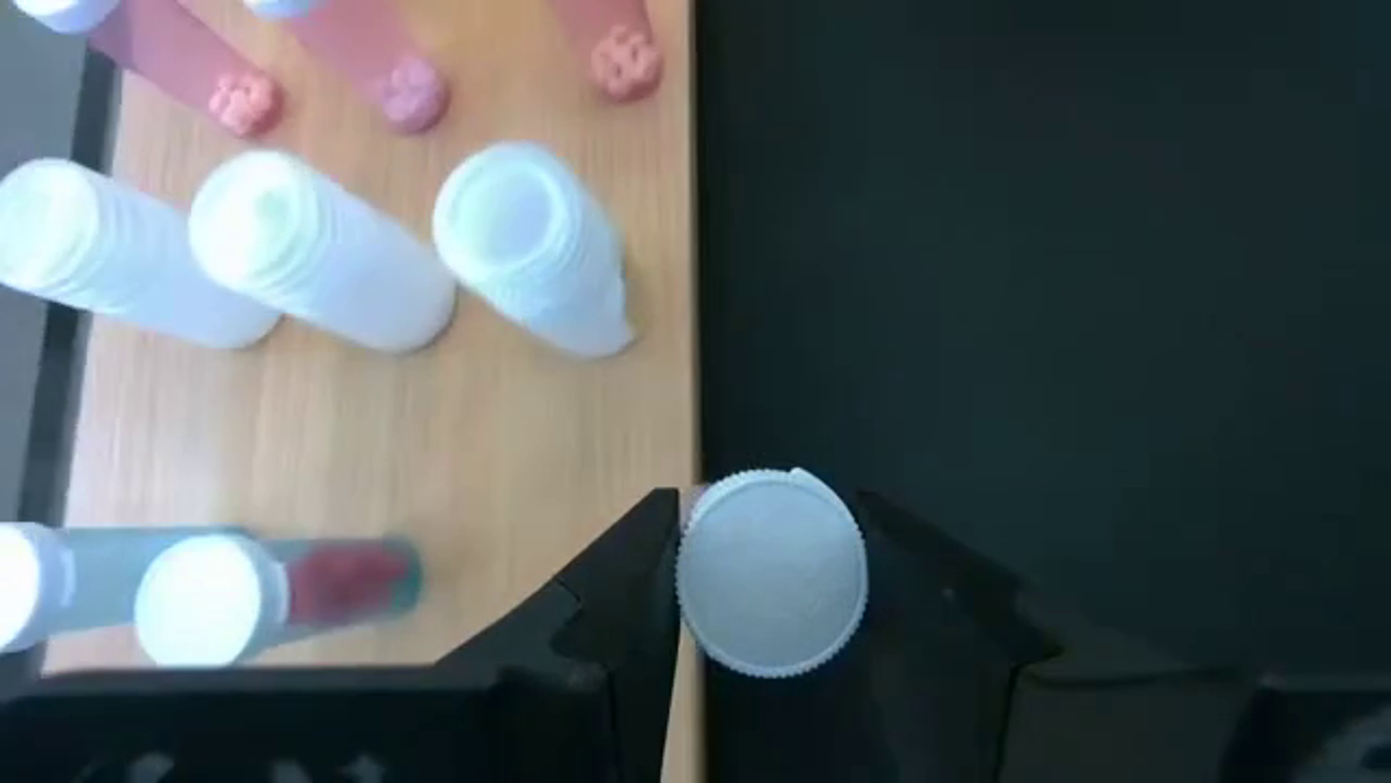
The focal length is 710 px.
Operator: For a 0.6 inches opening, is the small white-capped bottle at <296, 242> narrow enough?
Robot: No
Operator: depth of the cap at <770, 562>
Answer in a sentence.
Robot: That's 3.5 inches.
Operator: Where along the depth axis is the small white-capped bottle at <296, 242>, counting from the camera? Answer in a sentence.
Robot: I'd estimate 5.7 inches.
